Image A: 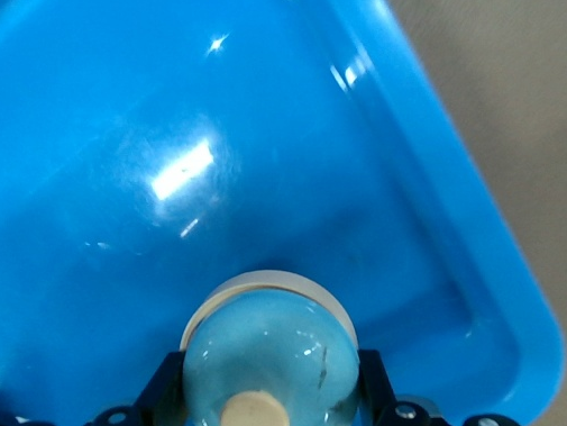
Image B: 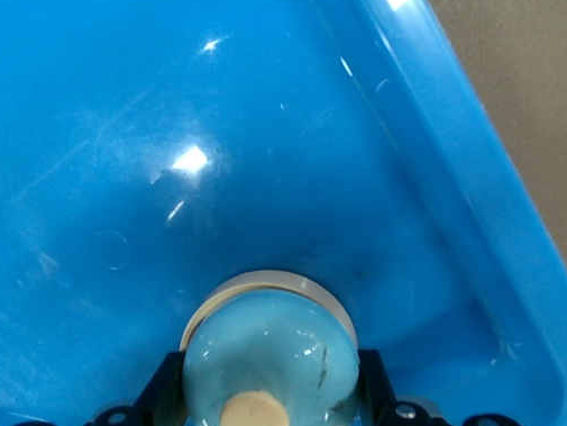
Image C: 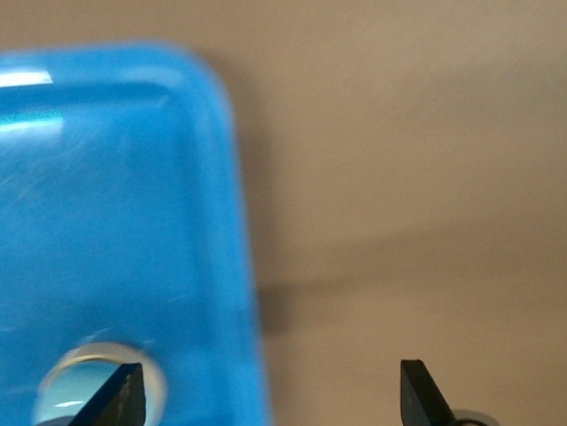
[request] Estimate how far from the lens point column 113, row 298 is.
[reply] Relative to the camera, point column 113, row 298 sits at a depth of 0.25 m.
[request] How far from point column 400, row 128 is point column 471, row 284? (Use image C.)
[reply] The Euclidean distance from point column 471, row 284 to point column 400, row 128 measures 0.11 m.
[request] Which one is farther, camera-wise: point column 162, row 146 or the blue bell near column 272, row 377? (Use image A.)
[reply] Ranking point column 162, row 146 and the blue bell near column 272, row 377 by depth, the farther comes out as point column 162, row 146.
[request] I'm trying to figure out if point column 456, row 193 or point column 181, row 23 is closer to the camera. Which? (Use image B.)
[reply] Comparing how far point column 456, row 193 and point column 181, row 23 are from the camera, the nearer is point column 456, row 193.
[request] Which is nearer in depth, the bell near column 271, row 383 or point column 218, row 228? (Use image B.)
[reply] Depth-wise, of the bell near column 271, row 383 and point column 218, row 228, the nearer is the bell near column 271, row 383.
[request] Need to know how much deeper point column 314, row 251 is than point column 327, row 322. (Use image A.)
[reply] With point column 327, row 322 set to zero depth, point column 314, row 251 sits at 0.05 m.
